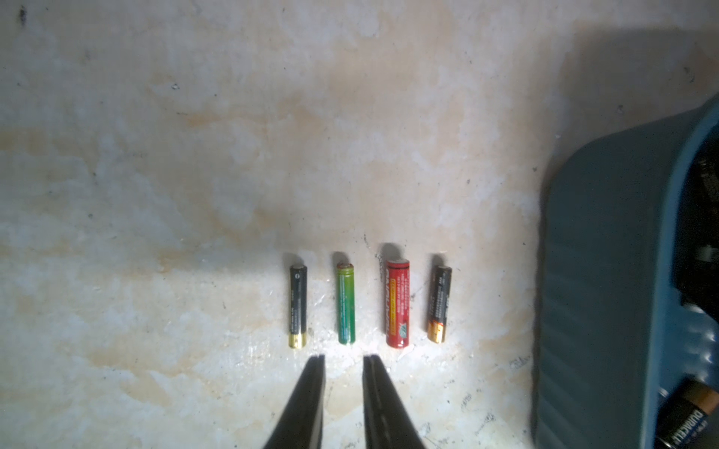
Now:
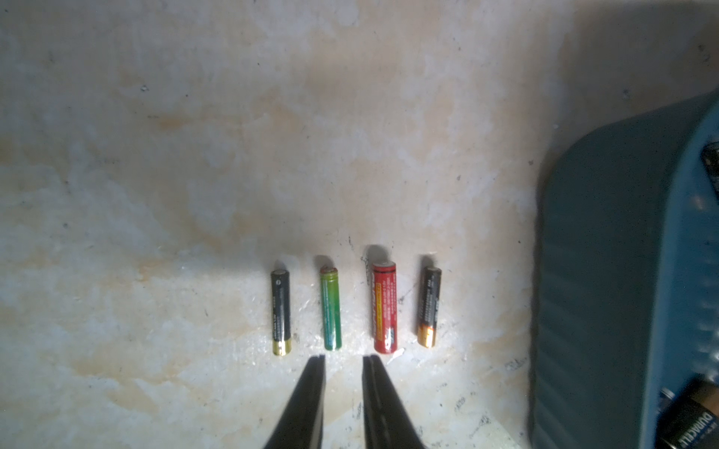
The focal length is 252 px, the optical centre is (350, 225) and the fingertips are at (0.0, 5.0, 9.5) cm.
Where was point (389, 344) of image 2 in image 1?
[402, 339]
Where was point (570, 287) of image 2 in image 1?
[574, 286]
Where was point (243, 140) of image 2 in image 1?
[268, 138]
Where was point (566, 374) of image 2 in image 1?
[571, 369]
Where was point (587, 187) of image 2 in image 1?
[590, 192]
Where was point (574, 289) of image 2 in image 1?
[577, 288]
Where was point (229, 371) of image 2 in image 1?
[244, 364]
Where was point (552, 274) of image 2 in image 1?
[556, 274]
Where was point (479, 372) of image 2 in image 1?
[485, 369]
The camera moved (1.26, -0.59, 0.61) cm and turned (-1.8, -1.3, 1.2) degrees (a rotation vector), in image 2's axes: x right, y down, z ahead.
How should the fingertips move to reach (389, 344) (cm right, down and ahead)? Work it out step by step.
Same point in image 1: (402, 339)
Lens distortion: small
Without the rotation = (402, 339) rotated by (1.8, 1.3, -1.2) degrees = (410, 329)
Disparity in x = 410 - 389 = 21 px
Pixels from centre = 410 - 350 = 60 px
Depth = (focal length * move right - pixels from centre * move ahead) / disparity = (252 * 1.26 - 60 * 0.61) / 21 = (317.52 - 36.6) / 21 = 280.92 / 21 = 13.4 cm
Right of the camera ≈ 2.1 cm
Down from the camera ≈ 6.0 cm
From the fingertips = (right, down, depth) - fingertips = (2.1, 6.0, 13.4) - (0.0, 5.0, 9.5) = (2.1, 1.0, 3.9) cm
Would closing now pinch that exact spot? no
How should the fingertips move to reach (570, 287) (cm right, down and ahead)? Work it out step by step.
Same point in image 1: (574, 286)
Lens distortion: small
Without the rotation = (574, 286) rotated by (1.8, 1.3, -1.2) degrees = (584, 274)
Disparity in x = 584 - 570 = 14 px
Pixels from centre = 584 - 350 = 234 px
Depth = (focal length * move right - pixels from centre * move ahead) / disparity = (252 * 1.26 - 234 * 0.61) / 14 = (317.52 - 142.74) / 14 = 174.78 / 14 = 12.5 cm
Right of the camera ≈ 11.0 cm
Down from the camera ≈ 2.9 cm
From the fingertips = (right, down, depth) - fingertips = (11.0, 2.9, 12.5) - (0.0, 5.0, 9.5) = (11.0, -2.1, 3.0) cm
Would closing now pinch that exact spot? no
